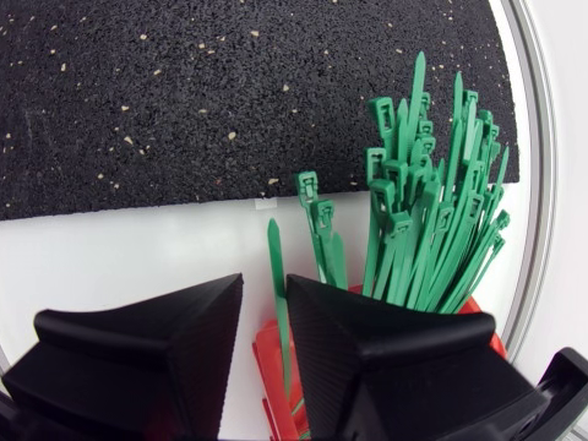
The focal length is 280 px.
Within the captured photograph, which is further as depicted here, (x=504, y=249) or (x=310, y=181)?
(x=504, y=249)

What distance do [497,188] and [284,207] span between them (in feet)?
0.449

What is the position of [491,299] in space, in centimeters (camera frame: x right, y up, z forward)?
(27.6, -11.2, 30.4)

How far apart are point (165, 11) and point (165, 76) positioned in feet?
0.163

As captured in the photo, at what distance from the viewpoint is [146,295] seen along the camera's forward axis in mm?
171

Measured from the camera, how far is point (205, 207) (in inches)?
6.79

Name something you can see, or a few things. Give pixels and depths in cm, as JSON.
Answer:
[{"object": "black speckled mat", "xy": [194, 99], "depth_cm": 14.7}, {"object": "white desk", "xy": [108, 265], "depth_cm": 15.9}, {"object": "red box", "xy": [270, 366], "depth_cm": 12.3}]

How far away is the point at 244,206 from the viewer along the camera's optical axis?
18.1cm

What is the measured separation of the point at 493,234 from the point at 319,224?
10.5 centimetres

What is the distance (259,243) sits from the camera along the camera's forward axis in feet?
0.620

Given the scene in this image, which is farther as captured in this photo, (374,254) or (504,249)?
(504,249)

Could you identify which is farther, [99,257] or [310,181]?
[99,257]

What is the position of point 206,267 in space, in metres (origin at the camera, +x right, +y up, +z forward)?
(-0.059, -0.033, 0.181)

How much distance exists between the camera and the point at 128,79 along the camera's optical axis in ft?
0.431

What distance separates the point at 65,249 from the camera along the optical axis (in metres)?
0.146

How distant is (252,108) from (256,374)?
20.7cm

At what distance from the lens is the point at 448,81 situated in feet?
0.665

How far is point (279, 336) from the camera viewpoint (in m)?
0.129
